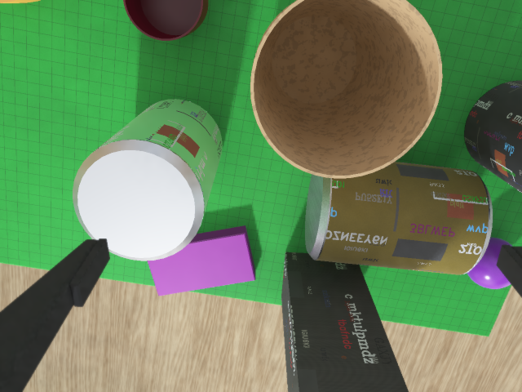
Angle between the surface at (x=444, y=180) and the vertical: 23 degrees
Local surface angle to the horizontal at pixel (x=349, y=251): 23 degrees
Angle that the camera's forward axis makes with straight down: 22 degrees
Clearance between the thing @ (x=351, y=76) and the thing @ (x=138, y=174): 0.040 metres
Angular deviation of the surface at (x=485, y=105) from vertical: 0 degrees
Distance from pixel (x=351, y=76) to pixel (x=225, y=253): 0.163 metres
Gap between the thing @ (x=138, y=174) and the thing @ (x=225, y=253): 0.043 metres
